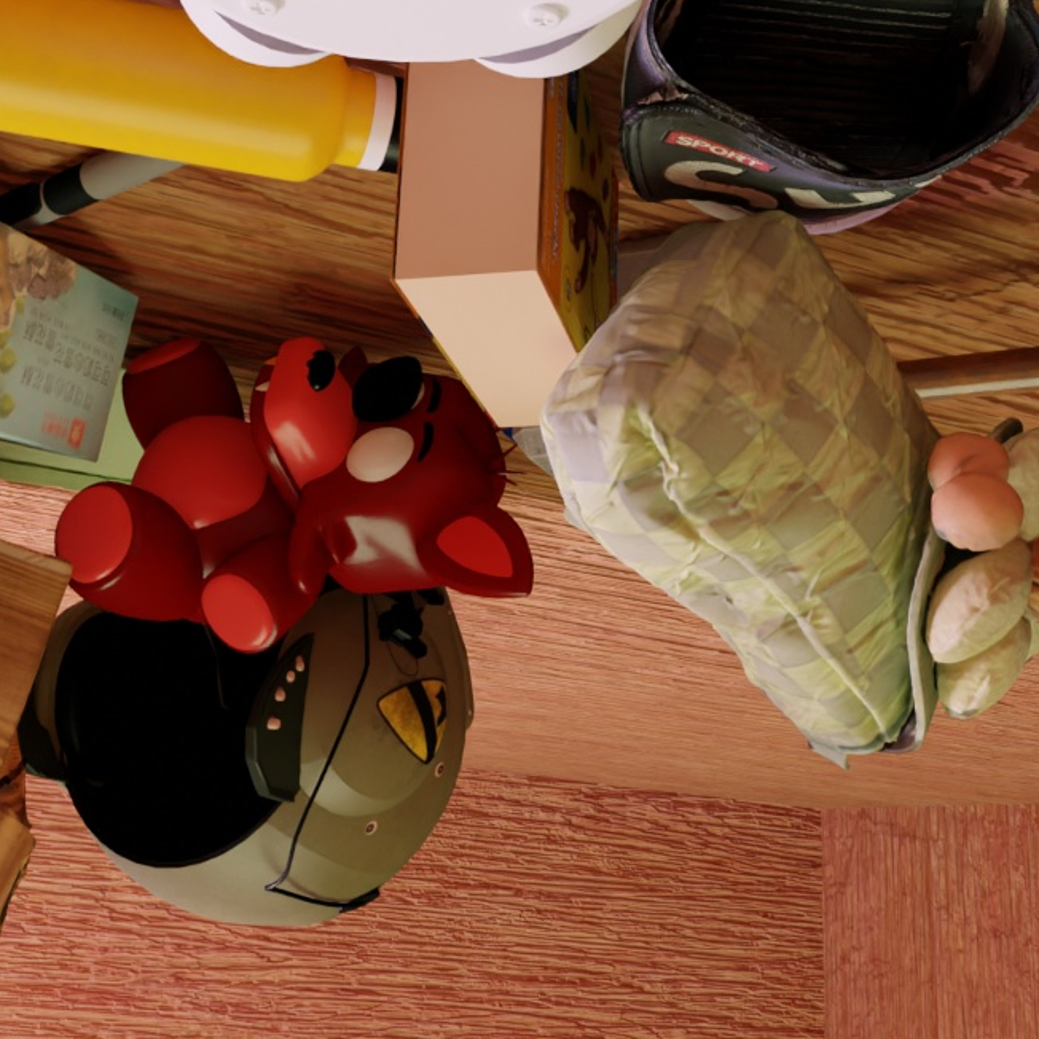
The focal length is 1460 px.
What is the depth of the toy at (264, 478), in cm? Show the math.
Edge pixels: (54, 550), (527, 538)
Real span ≈ 20.4 cm
Apparent span = √((527 - 54)² + (550 - 538)²) = 473 px
Distance = focal length · real span / apparent span = 1460 · 20.4 / 473 = 63.0 cm
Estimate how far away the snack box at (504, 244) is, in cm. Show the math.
Edge pixels: (516, 77), (499, 427)
Real span ≈ 10.8 cm
Apparent span = √((516 - 499)² + (427 - 77)²) = 350 px
Distance = focal length · real span / apparent span = 1460 · 10.8 / 350 = 45.1 cm
